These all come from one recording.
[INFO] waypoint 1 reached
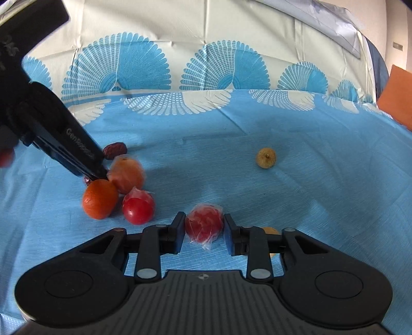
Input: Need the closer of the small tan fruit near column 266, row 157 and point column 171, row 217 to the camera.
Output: Pretty sure it's point column 171, row 217.
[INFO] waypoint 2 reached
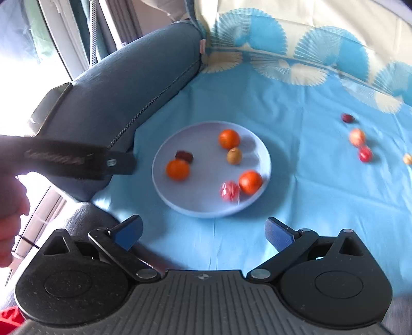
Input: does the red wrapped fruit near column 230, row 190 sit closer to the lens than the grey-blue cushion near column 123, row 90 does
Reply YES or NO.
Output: YES
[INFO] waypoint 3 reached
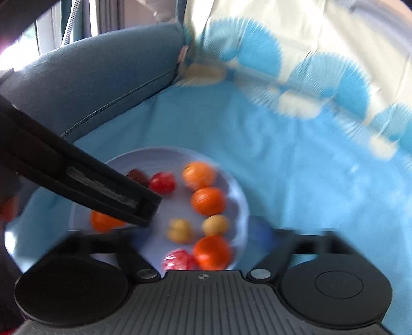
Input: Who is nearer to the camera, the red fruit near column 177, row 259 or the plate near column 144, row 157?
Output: The red fruit, it seems.
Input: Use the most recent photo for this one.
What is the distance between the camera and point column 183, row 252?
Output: Roughly 16.8 centimeters.
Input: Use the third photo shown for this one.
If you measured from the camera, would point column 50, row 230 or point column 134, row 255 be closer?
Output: That would be point column 134, row 255.
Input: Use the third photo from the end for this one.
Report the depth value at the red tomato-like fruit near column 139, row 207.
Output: That's 14.7 centimeters.
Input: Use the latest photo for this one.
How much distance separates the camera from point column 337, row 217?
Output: Roughly 23.2 centimeters from the viewpoint.
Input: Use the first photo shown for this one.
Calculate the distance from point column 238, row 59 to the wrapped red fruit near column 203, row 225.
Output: Just about 48.2 centimeters.
